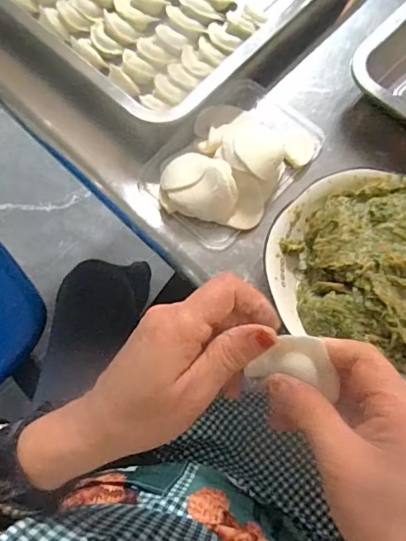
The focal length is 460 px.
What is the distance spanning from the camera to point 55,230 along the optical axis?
129.4cm

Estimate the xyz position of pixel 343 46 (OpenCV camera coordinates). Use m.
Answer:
(0.150, -0.240, 0.519)

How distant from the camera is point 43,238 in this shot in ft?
4.203

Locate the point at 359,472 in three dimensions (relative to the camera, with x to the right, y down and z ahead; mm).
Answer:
(80, 105, 237)

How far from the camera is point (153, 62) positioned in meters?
0.511

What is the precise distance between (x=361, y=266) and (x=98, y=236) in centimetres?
101.9

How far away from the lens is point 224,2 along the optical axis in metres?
0.553

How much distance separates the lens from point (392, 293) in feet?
1.243

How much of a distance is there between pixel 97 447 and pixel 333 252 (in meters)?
0.251

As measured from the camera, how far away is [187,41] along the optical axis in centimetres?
52.2

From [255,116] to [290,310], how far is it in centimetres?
22.2

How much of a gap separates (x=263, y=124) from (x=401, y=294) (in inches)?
9.06

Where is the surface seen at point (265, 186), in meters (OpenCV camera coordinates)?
(0.059, -0.079, 0.454)

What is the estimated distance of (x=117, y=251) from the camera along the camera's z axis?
51.61 inches

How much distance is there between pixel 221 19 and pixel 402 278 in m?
0.363

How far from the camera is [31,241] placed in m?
1.273

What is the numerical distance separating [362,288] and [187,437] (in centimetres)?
31.0

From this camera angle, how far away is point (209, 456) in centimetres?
57.1
